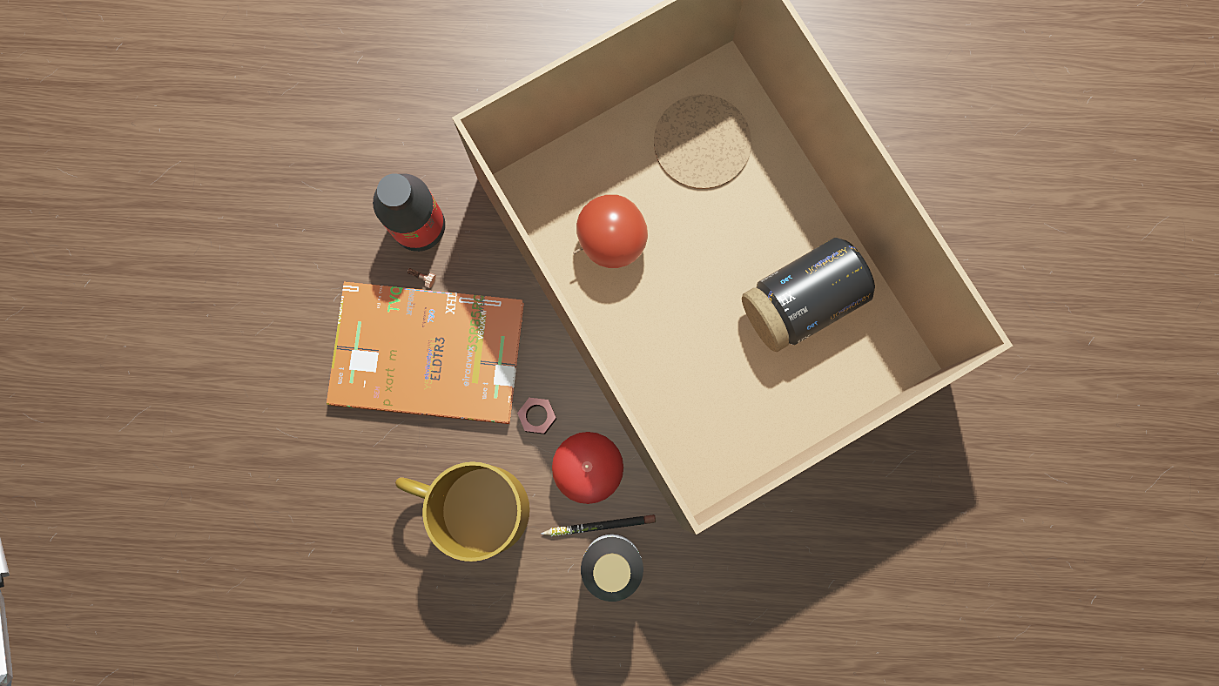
farther one between the book at pixel (426, 353) and the bottle at pixel (611, 568) - The book
camera depth of the nut at pixel (528, 407) - 1010 millimeters
range to the surface at (676, 198) - 1054 millimeters
the surface at (90, 181) depth from viewpoint - 1062 millimeters
the nut at pixel (528, 407) to the book at pixel (426, 353) dist - 112 millimeters
